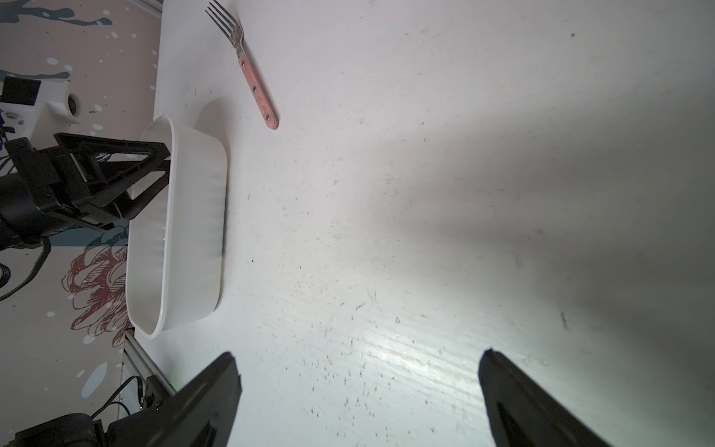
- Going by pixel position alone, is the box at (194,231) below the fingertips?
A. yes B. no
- B. no
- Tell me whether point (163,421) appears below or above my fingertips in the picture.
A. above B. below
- B. below
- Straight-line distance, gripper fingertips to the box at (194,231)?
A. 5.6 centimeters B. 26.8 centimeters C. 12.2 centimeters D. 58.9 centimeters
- B. 26.8 centimeters
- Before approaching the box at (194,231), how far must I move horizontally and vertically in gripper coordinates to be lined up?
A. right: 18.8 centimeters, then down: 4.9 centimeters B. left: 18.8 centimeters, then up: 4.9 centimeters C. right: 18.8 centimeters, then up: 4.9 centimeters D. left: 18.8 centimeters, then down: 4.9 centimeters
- D. left: 18.8 centimeters, then down: 4.9 centimeters
